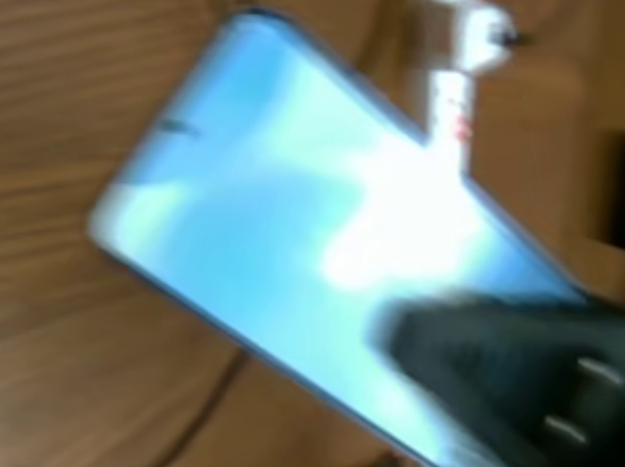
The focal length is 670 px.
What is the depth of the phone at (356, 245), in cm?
18.9
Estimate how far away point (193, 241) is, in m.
0.175
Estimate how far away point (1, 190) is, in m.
0.315
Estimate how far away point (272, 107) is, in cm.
16.7
